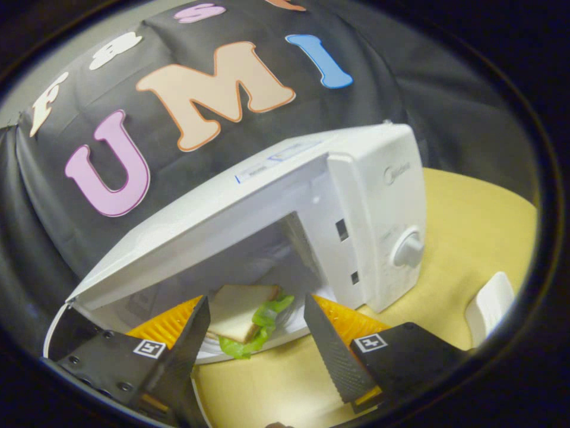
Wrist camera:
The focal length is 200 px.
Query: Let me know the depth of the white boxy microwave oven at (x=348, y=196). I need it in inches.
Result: About 5.3 inches.
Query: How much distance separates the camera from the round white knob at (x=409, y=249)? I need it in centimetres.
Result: About 14.7 centimetres.
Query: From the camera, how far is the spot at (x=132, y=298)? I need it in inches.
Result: About 8.5 inches.
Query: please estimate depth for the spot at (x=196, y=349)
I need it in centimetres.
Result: About 8.0 centimetres.
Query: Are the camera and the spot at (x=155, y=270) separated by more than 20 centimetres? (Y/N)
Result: N.
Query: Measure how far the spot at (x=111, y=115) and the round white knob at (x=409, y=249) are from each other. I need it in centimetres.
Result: About 68.5 centimetres.
